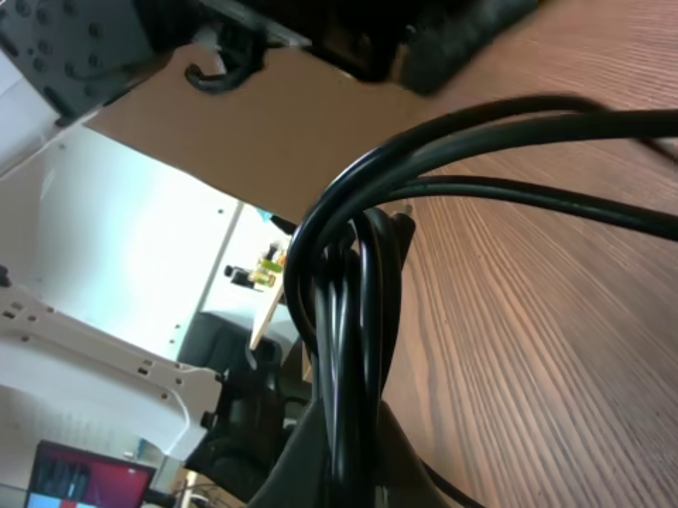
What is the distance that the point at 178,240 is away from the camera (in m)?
2.913

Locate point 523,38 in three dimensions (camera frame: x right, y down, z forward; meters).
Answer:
(0.199, -0.233, 0.485)

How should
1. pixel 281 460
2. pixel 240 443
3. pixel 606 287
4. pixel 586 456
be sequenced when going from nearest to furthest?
pixel 281 460 < pixel 586 456 < pixel 606 287 < pixel 240 443

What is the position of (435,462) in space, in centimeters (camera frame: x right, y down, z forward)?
(7.4, 15.8, 34.5)

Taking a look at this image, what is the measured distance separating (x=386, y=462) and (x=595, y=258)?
25.4 cm

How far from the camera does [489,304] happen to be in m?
0.357

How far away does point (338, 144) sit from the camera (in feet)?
2.684

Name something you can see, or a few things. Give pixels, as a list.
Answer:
- cords [358, 268]

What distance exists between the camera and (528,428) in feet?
0.883

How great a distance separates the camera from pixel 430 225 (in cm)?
52.7

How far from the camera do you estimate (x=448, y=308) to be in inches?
16.35

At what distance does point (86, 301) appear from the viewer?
293.2 cm

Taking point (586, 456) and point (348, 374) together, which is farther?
point (586, 456)

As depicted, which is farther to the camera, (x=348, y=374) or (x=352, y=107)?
(x=352, y=107)

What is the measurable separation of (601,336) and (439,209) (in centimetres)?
29.1

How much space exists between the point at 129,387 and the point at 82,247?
288.8 cm

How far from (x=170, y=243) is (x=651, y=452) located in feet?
9.752

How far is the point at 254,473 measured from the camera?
374mm
